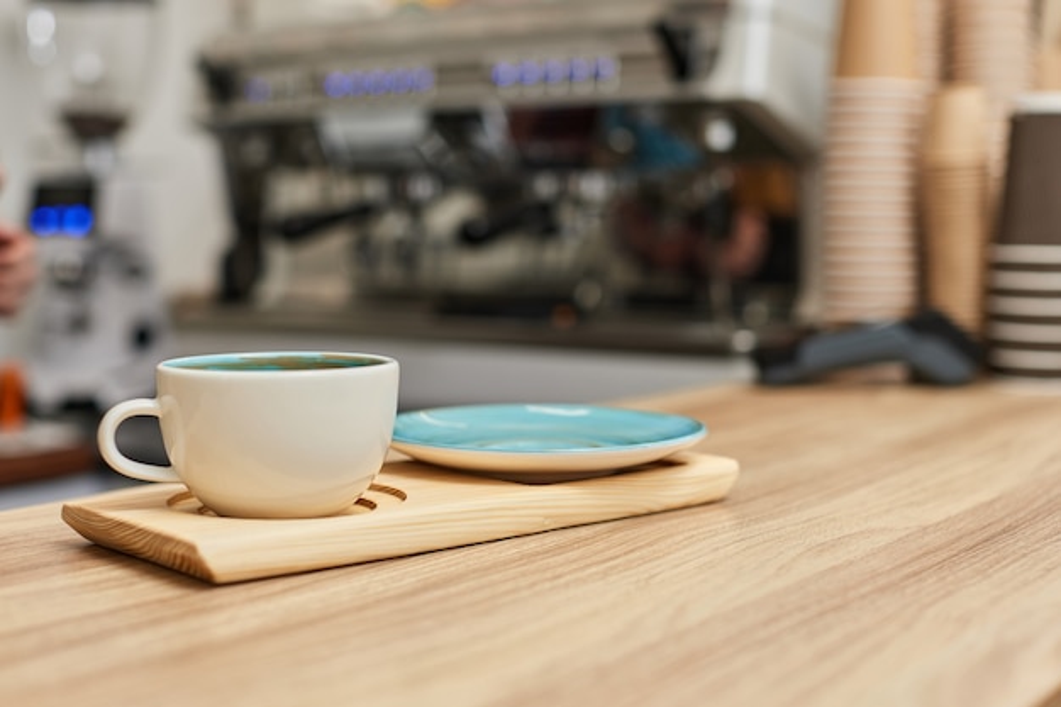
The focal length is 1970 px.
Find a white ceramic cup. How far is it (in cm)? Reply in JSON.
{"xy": [266, 429], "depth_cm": 81.1}
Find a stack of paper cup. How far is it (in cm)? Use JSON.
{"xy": [956, 204], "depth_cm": 164.1}
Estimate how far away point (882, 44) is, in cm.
162.1
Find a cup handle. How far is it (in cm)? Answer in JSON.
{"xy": [114, 451], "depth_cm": 83.7}
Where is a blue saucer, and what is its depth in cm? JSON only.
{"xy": [541, 438], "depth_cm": 100.7}
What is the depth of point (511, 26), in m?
2.27
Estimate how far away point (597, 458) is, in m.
0.92
